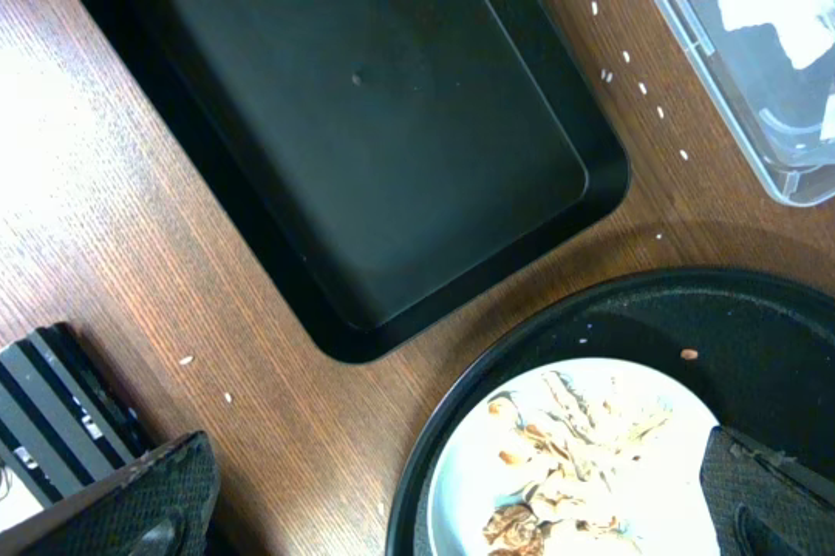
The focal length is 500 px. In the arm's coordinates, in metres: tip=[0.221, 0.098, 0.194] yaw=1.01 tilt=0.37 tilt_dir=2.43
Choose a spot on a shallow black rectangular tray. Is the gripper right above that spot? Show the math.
Shallow black rectangular tray: pixel (388, 124)
Where the gripper would land: (442, 309)
Error right in the image ~ -0.030 m
Error up in the image ~ 0.104 m
Image right, in the arm's axes = (cos(yaw), sin(yaw)) = (cos(1.01), sin(1.01)) = (0.532, 0.847)
Image up, in the arm's axes = (-sin(yaw), cos(yaw)) = (-0.847, 0.532)
Move = error right * image right + error up * image up = -0.030 * (0.532, 0.847) + 0.104 * (-0.847, 0.532) = (-0.104, 0.030) m
Goal = tip + move = (0.221, 0.098) + (-0.104, 0.030) = (0.117, 0.128) m
Distance to move = sqrt((-0.104)**2 + 0.030**2) = 0.108 m
Lined up (within 0.02 m)? 0.108 >= 0.02, so no
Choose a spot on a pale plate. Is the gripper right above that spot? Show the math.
Pale plate: pixel (667, 511)
Where the gripper would land: (442, 309)
Error right in the image ~ 0.143 m
Error up in the image ~ -0.131 m
Image right, in the arm's axes = (cos(yaw), sin(yaw)) = (cos(1.01), sin(1.01)) = (0.532, 0.847)
Image up, in the arm's axes = (-sin(yaw), cos(yaw)) = (-0.847, 0.532)
Move = error right * image right + error up * image up = 0.143 * (0.532, 0.847) + (-0.131) * (-0.847, 0.532) = (0.187, 0.051) m
Goal = tip + move = (0.221, 0.098) + (0.187, 0.051) = (0.408, 0.149) m
Distance to move = sqrt(0.187**2 + 0.051**2) = 0.194 m
Lined up (within 0.02 m)? 0.194 >= 0.02, so no
